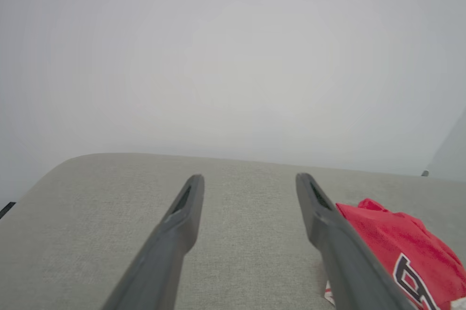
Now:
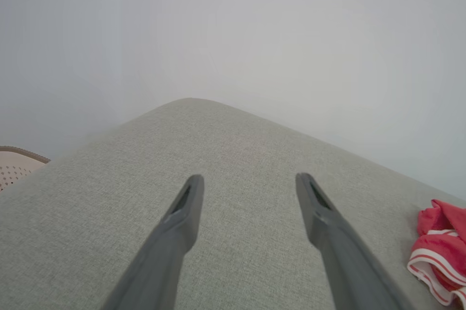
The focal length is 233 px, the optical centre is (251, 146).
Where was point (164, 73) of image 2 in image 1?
[36, 135]
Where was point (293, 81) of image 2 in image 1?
[189, 109]
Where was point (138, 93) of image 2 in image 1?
[13, 165]
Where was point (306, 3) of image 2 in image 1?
[174, 30]
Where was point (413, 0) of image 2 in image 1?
[277, 10]
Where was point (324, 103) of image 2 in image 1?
[228, 123]
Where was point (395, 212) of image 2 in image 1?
hidden
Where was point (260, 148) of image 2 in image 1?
[159, 213]
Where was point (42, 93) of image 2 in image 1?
out of view
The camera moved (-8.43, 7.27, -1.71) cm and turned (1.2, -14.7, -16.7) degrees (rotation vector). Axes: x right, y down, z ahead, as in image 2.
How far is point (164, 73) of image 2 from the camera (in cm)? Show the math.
In image 1: (36, 135)
Lens distortion: too large to triangulate
Estimated depth ≈ 67.0 cm
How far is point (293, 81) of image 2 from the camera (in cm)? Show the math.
In image 1: (189, 109)
Lens distortion: small
Corrected for the turn = (189, 109) rotated by (-1.2, 14.7, 16.7) degrees = (261, 108)
Shift in x = 261 - 293 = -32 px
Pixels from centre = 261 - 251 = 10 px
Depth = (focal length · move right - pixels from centre · move ahead) / shift = (233 · (-8.43) - 10 · (-1.71)) / (-32) = (-1964.19 - (-17.1)) / (-32) = -1947.09 / (-32) = 60.8 cm
